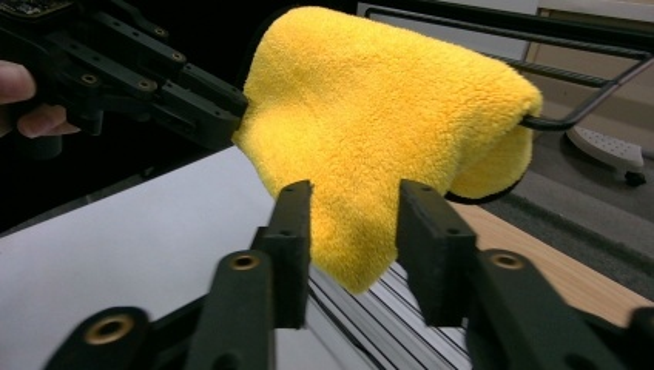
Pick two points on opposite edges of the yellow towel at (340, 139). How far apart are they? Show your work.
Actual size ≈ 10.6 cm
Opposite edges: (269, 190), (467, 50)
Size in the image = √((467 - 269)² + (190 - 50)²) = 242 px
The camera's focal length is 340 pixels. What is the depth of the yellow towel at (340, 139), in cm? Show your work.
Distance from the camera = focal length · actual size / size in the image = 340 · 10.6 / 242 = 14.9 cm
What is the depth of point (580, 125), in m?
1.182
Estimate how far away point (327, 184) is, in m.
0.146
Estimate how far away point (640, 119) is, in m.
1.050
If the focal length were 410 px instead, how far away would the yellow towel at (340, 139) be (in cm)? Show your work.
Distance from the camera = focal length · actual size / size in the image = 410 · 10.6 / 242 = 18.0 cm
